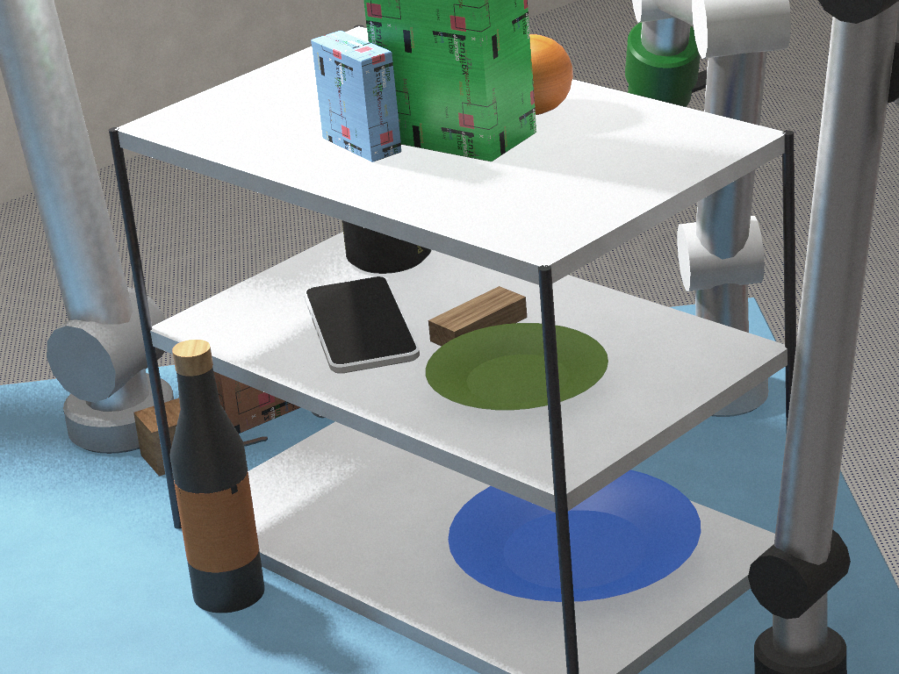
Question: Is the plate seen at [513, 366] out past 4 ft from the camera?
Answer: yes

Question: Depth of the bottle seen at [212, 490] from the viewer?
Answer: ~5.8 ft

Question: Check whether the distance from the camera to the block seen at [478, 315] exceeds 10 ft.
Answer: no

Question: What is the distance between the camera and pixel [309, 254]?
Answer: ~6.4 ft

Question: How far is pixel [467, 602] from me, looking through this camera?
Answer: ~5.8 ft

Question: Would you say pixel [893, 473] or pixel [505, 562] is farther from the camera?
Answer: pixel [893, 473]

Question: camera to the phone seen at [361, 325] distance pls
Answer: ~5.9 ft

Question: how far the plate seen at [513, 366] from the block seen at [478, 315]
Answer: ~0.2 ft

